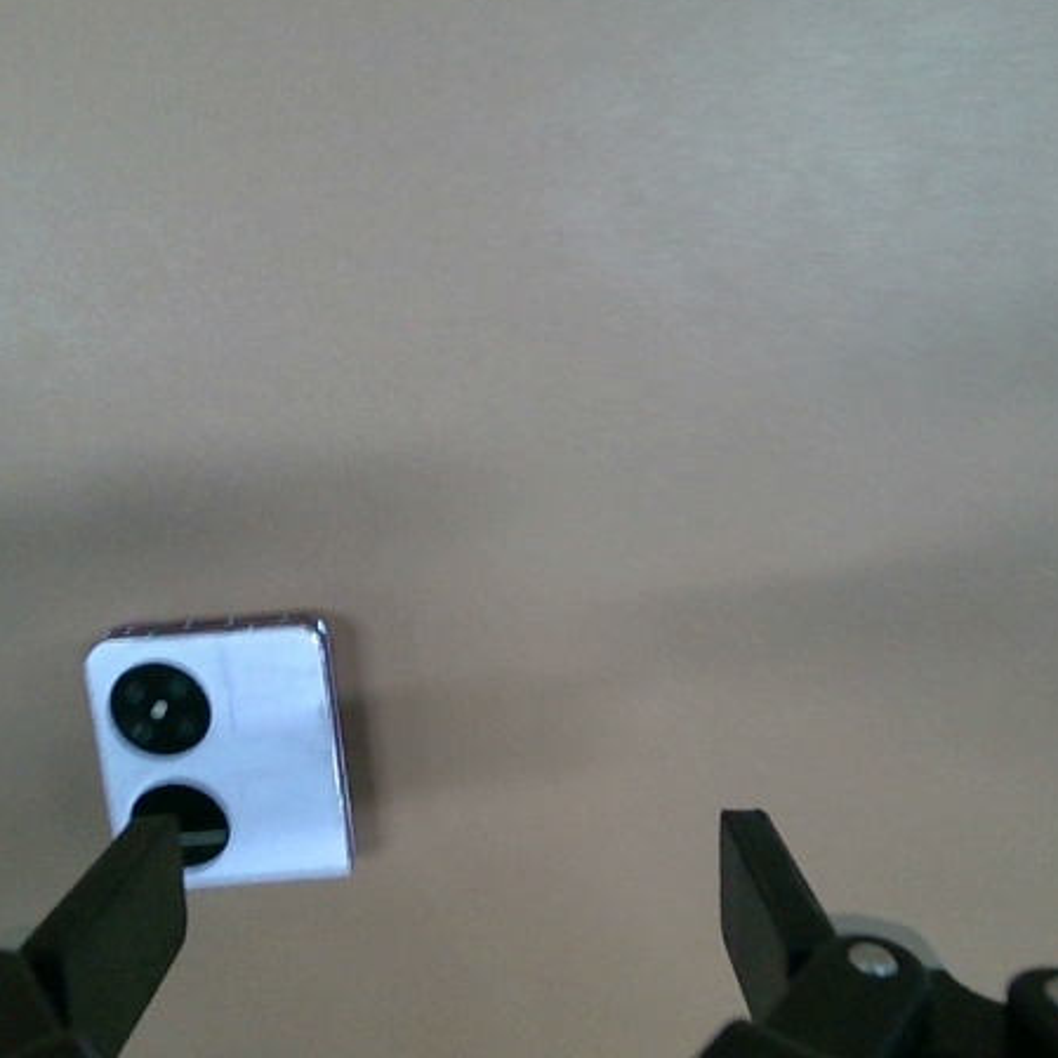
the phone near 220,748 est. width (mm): 74
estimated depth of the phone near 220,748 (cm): 27.5
